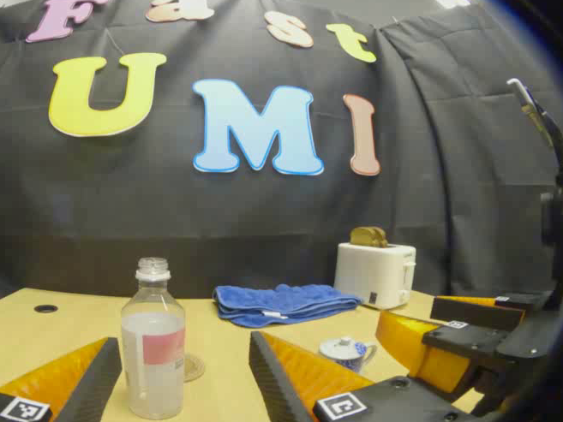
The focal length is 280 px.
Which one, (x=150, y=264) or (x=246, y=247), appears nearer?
(x=150, y=264)

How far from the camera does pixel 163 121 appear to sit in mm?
703

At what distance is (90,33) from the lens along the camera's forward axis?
2.062 feet

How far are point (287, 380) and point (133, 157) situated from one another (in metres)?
0.742

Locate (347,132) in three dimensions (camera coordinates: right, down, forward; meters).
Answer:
(0.259, -0.314, 0.950)

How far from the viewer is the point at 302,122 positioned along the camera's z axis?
2.861 ft

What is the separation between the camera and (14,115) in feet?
1.661

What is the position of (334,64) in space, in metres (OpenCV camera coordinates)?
(0.284, -0.670, 0.989)

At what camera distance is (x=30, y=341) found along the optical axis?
0.912 ft

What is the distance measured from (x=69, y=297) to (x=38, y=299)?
0.093m

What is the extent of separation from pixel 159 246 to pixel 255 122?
1.661ft

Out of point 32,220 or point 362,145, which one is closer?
point 32,220

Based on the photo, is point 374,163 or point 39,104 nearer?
point 39,104

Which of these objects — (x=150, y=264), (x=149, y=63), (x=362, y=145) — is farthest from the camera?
(x=362, y=145)

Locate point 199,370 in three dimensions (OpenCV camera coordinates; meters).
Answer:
(-0.100, 0.274, 0.336)

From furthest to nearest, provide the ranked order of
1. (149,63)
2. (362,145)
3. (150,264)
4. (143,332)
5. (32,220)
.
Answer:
(362,145), (149,63), (32,220), (150,264), (143,332)

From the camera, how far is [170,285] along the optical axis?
2.219ft

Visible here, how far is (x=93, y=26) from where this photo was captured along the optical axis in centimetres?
63.5

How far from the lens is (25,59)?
51.7 centimetres

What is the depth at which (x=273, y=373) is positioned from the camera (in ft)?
0.334

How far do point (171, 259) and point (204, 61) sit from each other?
740 millimetres

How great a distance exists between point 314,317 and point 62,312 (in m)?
0.609

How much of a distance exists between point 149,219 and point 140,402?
0.564 m
